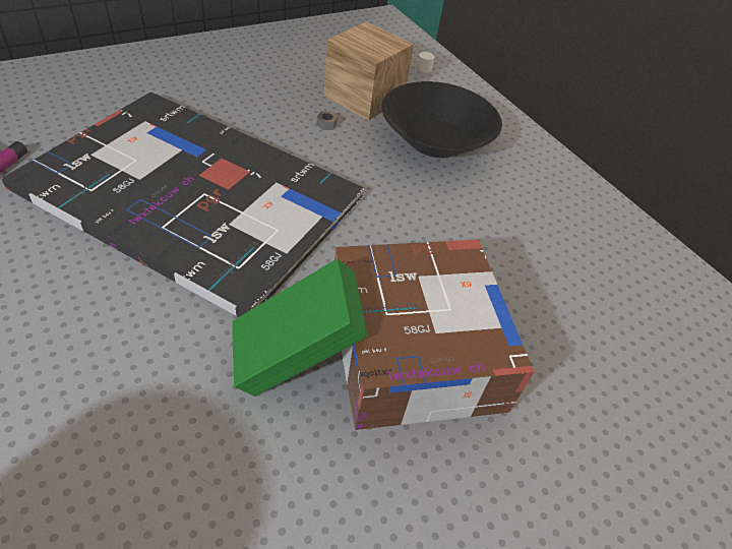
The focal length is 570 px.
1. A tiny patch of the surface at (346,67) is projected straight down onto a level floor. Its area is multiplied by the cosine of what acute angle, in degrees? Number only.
90
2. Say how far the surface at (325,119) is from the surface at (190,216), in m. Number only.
0.168
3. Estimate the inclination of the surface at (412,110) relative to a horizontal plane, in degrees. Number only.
45
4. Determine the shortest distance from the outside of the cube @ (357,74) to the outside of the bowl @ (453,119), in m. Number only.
0.008
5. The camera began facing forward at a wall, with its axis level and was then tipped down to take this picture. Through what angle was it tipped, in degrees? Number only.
48
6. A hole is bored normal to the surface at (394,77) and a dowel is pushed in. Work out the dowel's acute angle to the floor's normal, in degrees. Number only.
90
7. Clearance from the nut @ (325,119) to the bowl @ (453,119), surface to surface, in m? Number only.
0.041
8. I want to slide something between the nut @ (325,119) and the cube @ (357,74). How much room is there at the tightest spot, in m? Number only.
0.025
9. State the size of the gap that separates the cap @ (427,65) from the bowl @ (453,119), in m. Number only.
0.067
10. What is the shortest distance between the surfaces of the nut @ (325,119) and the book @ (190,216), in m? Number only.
0.055
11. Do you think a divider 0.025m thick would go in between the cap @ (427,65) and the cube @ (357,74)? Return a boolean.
true
